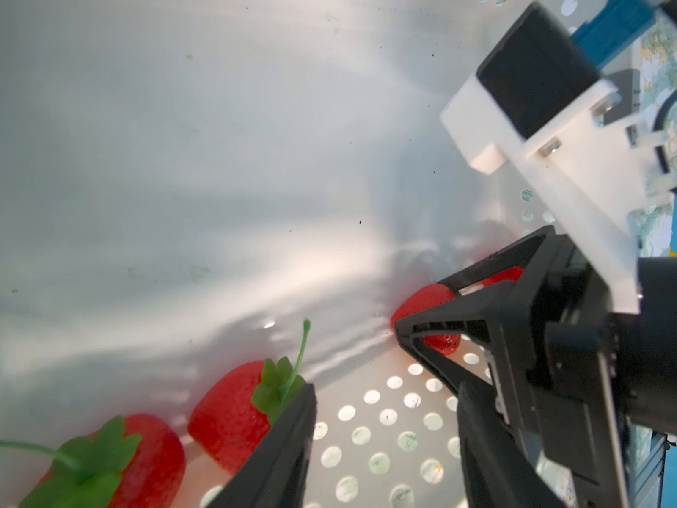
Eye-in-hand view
What is the remaining forward travel for the fingers to reach the strawberry near x=233, y=417? Measure in millimetres. -> Approximately 8 millimeters.
Report the horizontal and vertical correction that brings the gripper in line with the strawberry near x=233, y=417. Measure in millimetres. -> Left 58 millimeters, down 21 millimeters.
